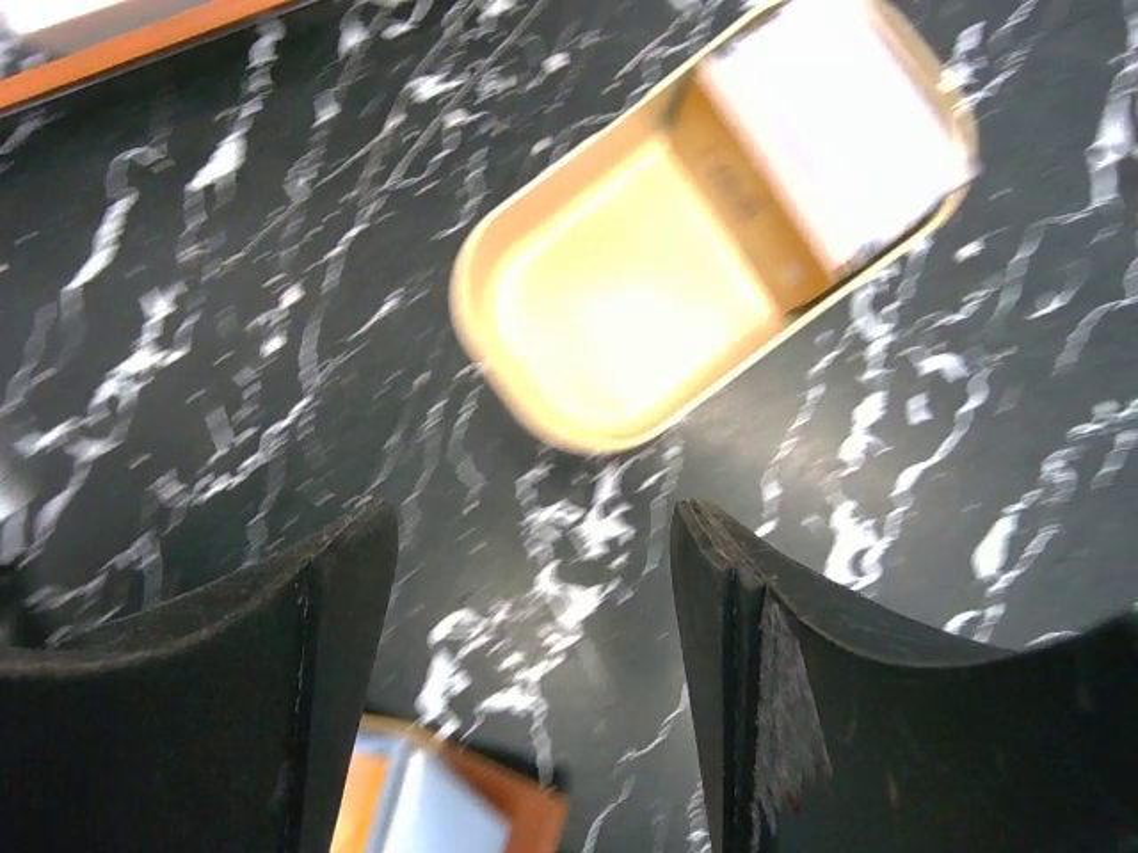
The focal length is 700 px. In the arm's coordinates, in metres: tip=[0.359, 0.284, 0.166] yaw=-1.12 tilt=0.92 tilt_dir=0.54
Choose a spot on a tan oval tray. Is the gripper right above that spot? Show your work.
Tan oval tray: pixel (605, 302)
Spot straight below the gripper: (584, 483)
Gap right in the picture ≈ 0.009 m
Gap up in the picture ≈ 0.074 m
Picture right, in the arm's axes = (cos(yaw), sin(yaw)) = (cos(-1.12), sin(-1.12)) = (0.436, -0.900)
Picture up, in the arm's axes = (-sin(yaw), cos(yaw)) = (0.900, 0.436)
Move = gap right · picture right + gap up · picture up = 0.009 · (0.436, -0.900) + 0.074 · (0.900, 0.436) = (0.071, 0.024) m
Target = tip + move = (0.359, 0.284) + (0.071, 0.024) = (0.430, 0.308) m
Distance to move = √(0.071² + 0.024²) = 0.075 m
Lined up (within 0.02 m)? 0.075 ≥ 0.02, so no
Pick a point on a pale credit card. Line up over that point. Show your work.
Pale credit card: pixel (827, 125)
Spot straight below the gripper: (584, 483)
Gap right in the picture ≈ 0.086 m
Gap up in the picture ≈ 0.121 m
Picture right, in the arm's axes = (cos(yaw), sin(yaw)) = (cos(-1.12), sin(-1.12)) = (0.436, -0.900)
Picture up, in the arm's axes = (-sin(yaw), cos(yaw)) = (0.900, 0.436)
Move = gap right · picture right + gap up · picture up = 0.086 · (0.436, -0.900) + 0.121 · (0.900, 0.436) = (0.146, -0.025) m
Target = tip + move = (0.359, 0.284) + (0.146, -0.025) = (0.505, 0.259) m
Distance to move = √(0.146² + (-0.025)²) = 0.148 m
Lined up already (within 0.02 m)? 0.148 ≥ 0.02, so no
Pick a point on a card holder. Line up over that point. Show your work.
Card holder: pixel (472, 809)
Spot straight below the gripper: (584, 483)
Gap right in the picture ≈ -0.048 m
Gap up in the picture ≈ -0.141 m
Picture right, in the arm's axes = (cos(yaw), sin(yaw)) = (cos(-1.12), sin(-1.12)) = (0.436, -0.900)
Picture up, in the arm's axes = (-sin(yaw), cos(yaw)) = (0.900, 0.436)
Move = gap right · picture right + gap up · picture up = -0.048 · (0.436, -0.900) + (-0.141) · (0.900, 0.436) = (-0.148, -0.018) m
Target = tip + move = (0.359, 0.284) + (-0.148, -0.018) = (0.211, 0.266) m
Distance to move = √((-0.148)² + (-0.018)²) = 0.149 m
Lined up already (within 0.02 m)? 0.149 ≥ 0.02, so no
